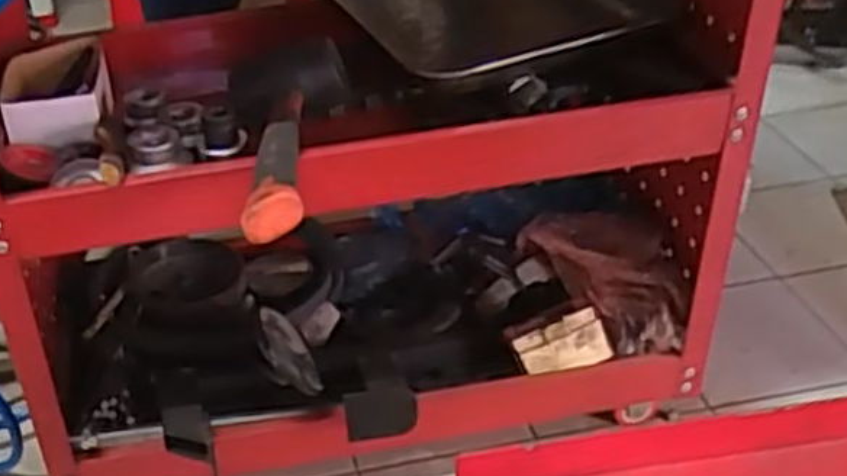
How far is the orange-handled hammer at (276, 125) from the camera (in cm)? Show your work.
Edge pixels: (276, 46), (289, 234)
Physical size across the line of sight ≈ 16.1 cm
Apparent size = sqrt((289 - 276)^2 + (234 - 46)^2) = 188 px
Focal length ≈ 1000 px
Depth = focal length * physical size / apparent size = 1000 * 16.1 / 188 = 85.6 cm
